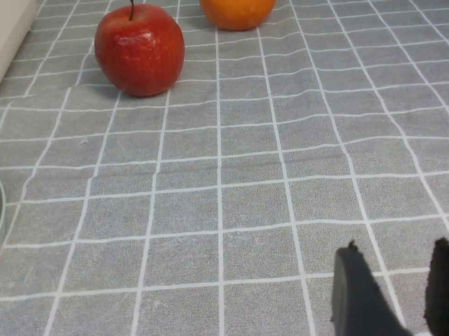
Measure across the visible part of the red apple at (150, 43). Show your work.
Actual span ≈ 8.1 cm
Opposite edges: (102, 71), (179, 27)
Span in pixels = sqrt((179 - 102)^2 + (71 - 27)^2) = 89 px
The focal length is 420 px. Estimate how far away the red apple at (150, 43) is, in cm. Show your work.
Distance from the camera = focal length * actual span / span in pixels = 420 * 8.1 / 89 = 38.2 cm
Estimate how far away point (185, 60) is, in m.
0.46
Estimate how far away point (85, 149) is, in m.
0.36
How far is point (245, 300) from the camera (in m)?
0.24
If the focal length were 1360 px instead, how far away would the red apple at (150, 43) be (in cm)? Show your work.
Distance from the camera = focal length * actual span / span in pixels = 1360 * 8.1 / 89 = 123.8 cm
